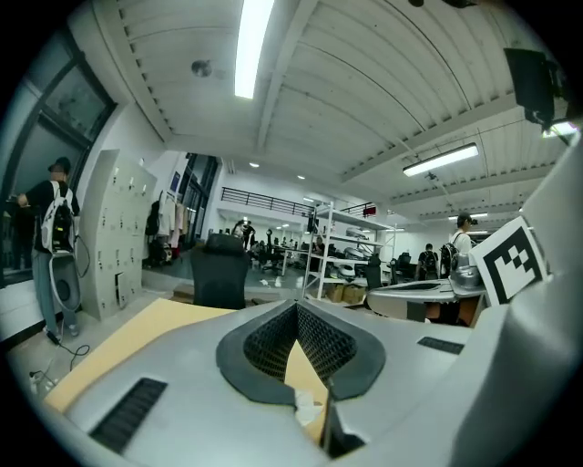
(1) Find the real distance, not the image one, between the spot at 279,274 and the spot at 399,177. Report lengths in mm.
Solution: 3691 millimetres.
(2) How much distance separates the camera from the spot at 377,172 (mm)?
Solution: 2429 millimetres.
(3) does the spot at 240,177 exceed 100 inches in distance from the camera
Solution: Yes.
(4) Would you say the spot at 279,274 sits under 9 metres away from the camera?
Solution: Yes.
